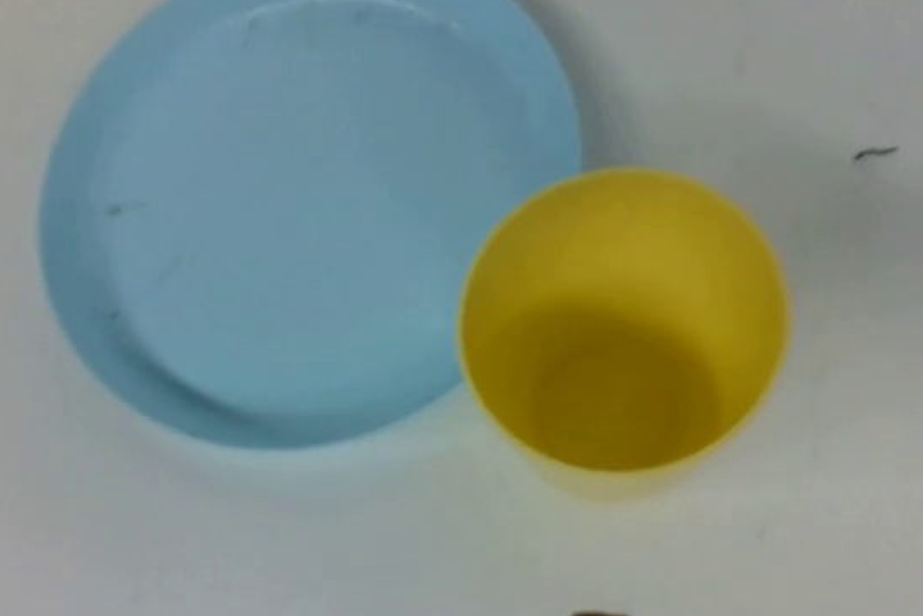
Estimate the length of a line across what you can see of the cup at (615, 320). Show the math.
Real size: about 8.4 cm
Opposite edges: (459, 320), (790, 320)
Size in pixels = 790 - 459 = 331 px
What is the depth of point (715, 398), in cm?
31.4
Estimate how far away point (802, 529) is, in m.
0.31
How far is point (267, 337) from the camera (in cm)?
36.5
